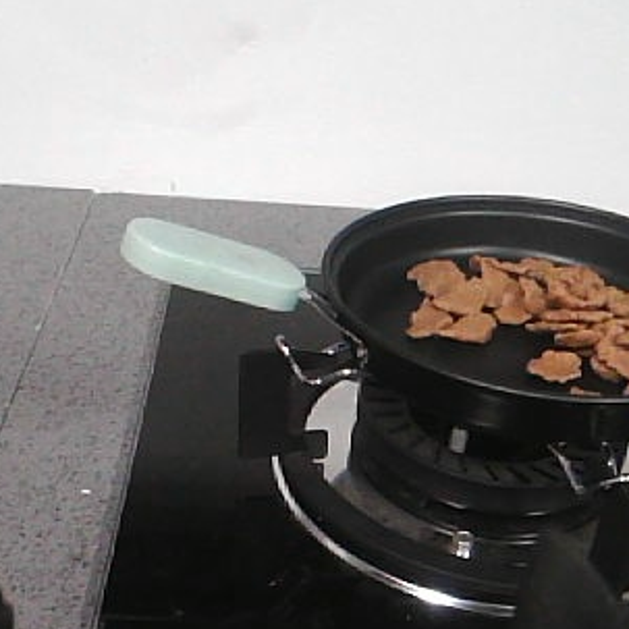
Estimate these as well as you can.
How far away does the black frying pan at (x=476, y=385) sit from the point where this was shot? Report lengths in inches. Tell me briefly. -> About 12.9 inches from the camera.
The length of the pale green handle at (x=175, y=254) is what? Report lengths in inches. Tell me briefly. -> Roughly 2.5 inches at its longest.
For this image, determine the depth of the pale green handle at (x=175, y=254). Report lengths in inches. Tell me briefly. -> That's 12.9 inches.
